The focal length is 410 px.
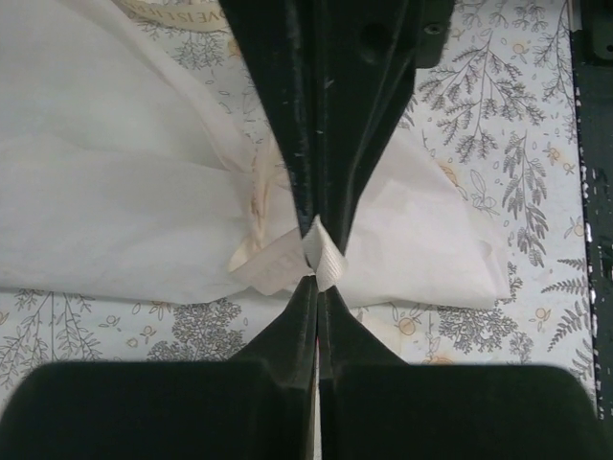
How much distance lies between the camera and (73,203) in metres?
0.257

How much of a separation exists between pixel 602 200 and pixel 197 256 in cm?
30.9

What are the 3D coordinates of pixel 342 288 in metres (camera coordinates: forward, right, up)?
(0.256, 0.023, -0.037)

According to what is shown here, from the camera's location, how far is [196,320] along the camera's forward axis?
1.002ft

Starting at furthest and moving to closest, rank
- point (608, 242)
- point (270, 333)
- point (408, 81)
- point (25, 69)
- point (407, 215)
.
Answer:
point (608, 242) > point (25, 69) > point (407, 215) > point (408, 81) > point (270, 333)

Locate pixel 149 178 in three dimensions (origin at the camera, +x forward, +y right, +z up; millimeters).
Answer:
(265, -99, 32)

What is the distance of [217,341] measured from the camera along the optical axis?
0.302m

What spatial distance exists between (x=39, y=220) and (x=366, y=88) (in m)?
0.233

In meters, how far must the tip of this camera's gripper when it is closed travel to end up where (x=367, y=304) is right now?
0.137

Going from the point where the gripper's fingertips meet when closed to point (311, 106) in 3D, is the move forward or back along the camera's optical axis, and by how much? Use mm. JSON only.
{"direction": "back", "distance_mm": 38}

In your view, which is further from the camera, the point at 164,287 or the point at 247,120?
the point at 247,120

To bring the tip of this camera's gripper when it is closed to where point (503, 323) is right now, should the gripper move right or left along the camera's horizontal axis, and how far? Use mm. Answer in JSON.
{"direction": "right", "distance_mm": 142}

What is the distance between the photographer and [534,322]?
298mm

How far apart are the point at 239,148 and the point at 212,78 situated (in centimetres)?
10.5

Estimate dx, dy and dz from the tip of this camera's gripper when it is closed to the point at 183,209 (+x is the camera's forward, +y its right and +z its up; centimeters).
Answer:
(10.6, -8.0, 3.3)

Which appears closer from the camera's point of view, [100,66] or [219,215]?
[219,215]

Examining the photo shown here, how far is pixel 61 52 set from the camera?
290 mm

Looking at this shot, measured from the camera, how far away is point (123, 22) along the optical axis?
0.285 meters

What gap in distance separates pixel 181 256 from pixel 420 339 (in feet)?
0.584

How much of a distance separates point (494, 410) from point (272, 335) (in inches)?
2.62

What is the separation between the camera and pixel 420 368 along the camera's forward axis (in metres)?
0.033

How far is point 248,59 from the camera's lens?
106mm

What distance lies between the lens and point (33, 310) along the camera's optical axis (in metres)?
0.310

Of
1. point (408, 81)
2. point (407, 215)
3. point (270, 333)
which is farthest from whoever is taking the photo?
point (407, 215)

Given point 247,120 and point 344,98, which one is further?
point 247,120

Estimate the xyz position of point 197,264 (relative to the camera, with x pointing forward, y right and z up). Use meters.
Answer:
(0.256, -0.066, -0.021)

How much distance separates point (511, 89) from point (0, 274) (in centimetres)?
39.3
